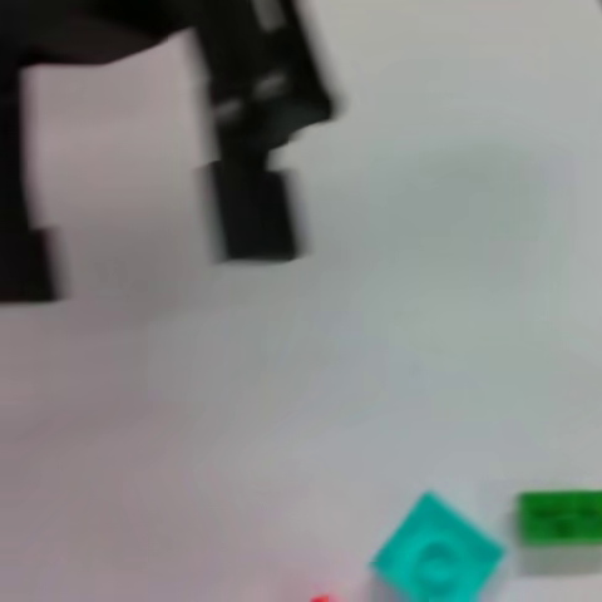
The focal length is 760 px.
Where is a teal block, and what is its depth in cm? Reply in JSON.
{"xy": [435, 558], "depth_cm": 24.6}
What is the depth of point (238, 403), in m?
0.277
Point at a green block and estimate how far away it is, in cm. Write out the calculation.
Pixel: (565, 518)
Opposite edges: (568, 490), (570, 544)
Size in the image = √((570 − 568)² + (544 − 490)²) = 54 px
Physical size ≈ 1.7 cm
Depth = focal length × physical size ÷ size in the image = 760 × 1.7 ÷ 54 = 23.9 cm
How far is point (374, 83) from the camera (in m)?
0.346
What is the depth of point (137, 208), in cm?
31.5
